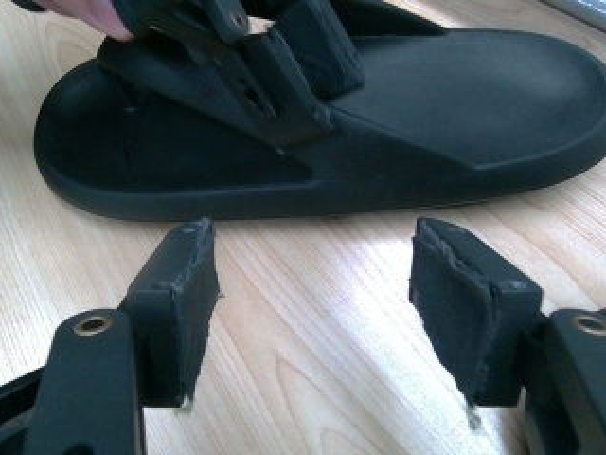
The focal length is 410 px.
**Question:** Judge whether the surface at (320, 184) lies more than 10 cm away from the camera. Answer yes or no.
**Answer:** Yes.

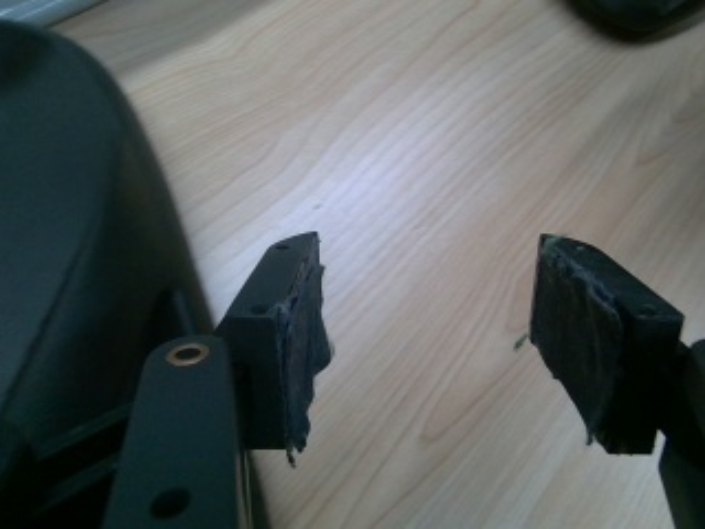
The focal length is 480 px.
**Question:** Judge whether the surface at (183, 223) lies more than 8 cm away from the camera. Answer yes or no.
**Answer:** Yes.

